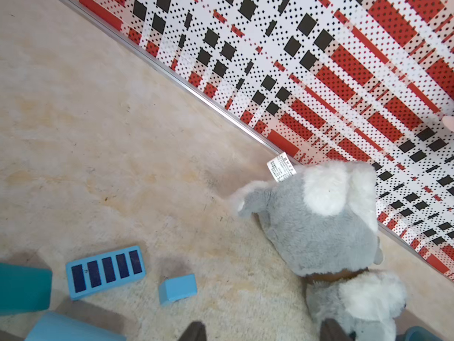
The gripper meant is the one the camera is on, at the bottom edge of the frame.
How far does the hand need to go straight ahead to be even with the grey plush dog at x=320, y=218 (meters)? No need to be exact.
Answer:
0.18 meters
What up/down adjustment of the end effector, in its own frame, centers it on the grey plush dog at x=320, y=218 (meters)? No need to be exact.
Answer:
down 0.06 meters
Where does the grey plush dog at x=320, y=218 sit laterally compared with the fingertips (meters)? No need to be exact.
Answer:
right 0.07 meters
